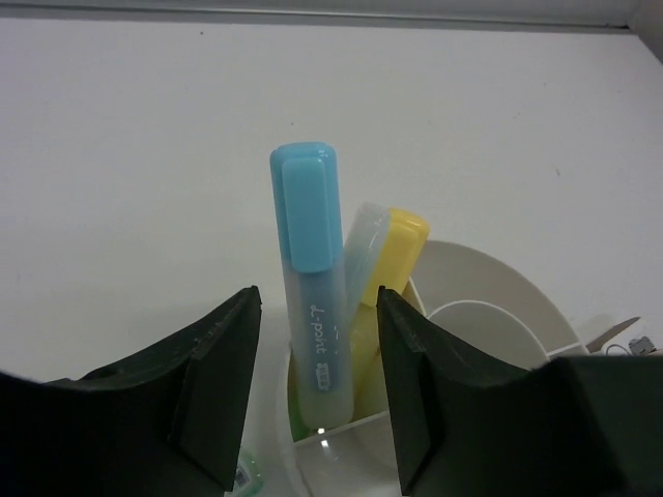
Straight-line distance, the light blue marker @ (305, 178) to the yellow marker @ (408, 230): 6.4 cm.
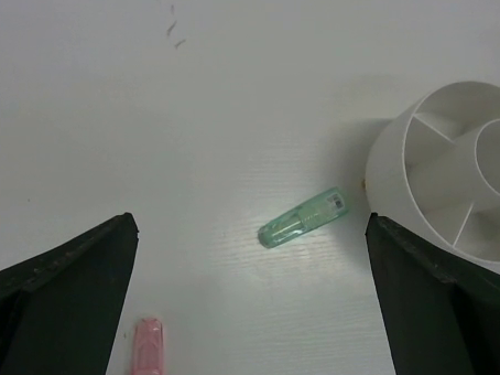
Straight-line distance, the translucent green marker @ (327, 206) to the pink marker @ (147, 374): 20.0 cm.
